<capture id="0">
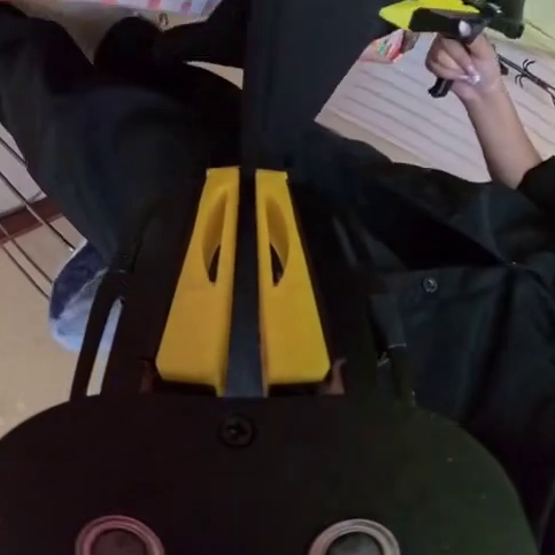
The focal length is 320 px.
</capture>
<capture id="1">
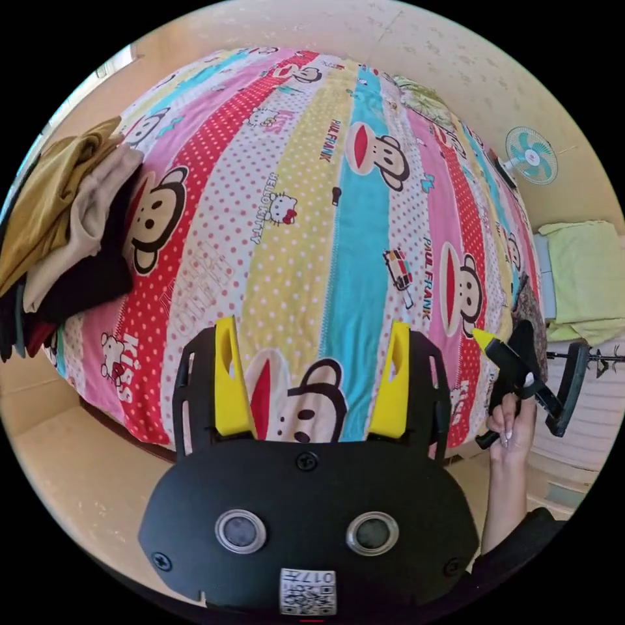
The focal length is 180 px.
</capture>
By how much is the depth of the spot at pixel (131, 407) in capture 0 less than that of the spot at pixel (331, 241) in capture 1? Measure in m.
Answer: 0.177 m.
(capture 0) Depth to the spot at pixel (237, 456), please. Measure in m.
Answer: 0.053 m.
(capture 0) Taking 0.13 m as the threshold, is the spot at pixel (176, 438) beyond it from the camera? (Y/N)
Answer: N.
